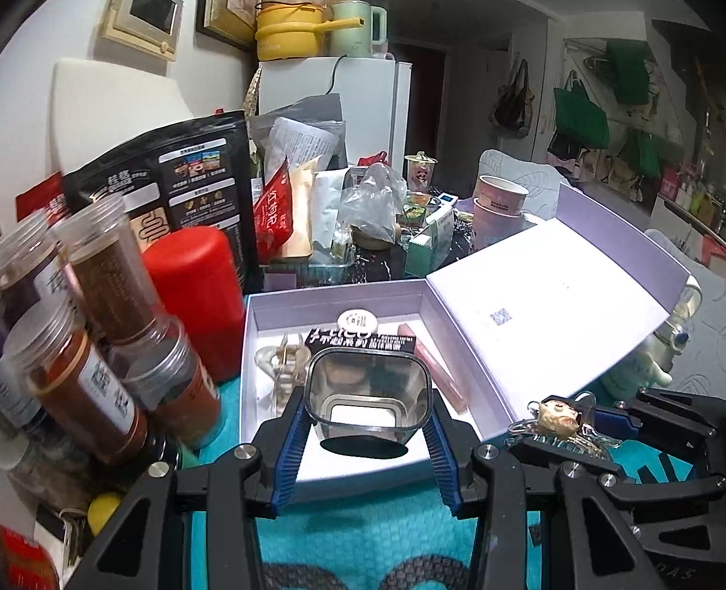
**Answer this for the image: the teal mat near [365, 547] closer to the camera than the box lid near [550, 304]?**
Yes

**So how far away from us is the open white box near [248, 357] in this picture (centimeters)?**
Around 27.7 cm

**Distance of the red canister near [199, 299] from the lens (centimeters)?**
Around 24.4 cm

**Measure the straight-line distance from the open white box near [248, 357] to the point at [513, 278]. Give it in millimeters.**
Around 305 mm

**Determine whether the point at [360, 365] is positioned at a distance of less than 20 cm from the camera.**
Yes

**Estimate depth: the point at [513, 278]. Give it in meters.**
Around 0.318 m

